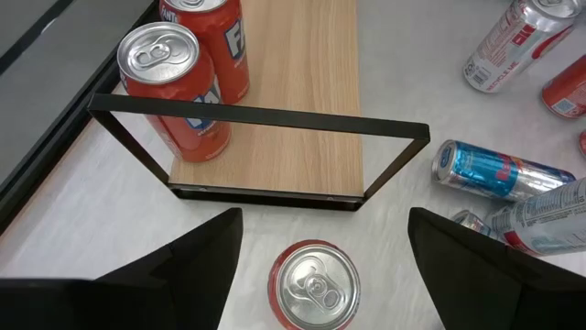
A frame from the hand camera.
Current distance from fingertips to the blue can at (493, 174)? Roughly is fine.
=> Something like 0.29m.
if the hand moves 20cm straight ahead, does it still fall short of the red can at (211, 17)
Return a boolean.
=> false
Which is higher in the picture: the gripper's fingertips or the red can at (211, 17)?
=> In the picture, the red can at (211, 17) appears higher than the gripper's fingertips.
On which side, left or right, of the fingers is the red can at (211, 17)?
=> Left, judging by the image.
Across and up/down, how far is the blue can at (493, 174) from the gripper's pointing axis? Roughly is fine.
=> Move 0.20m right and 0.06m down.
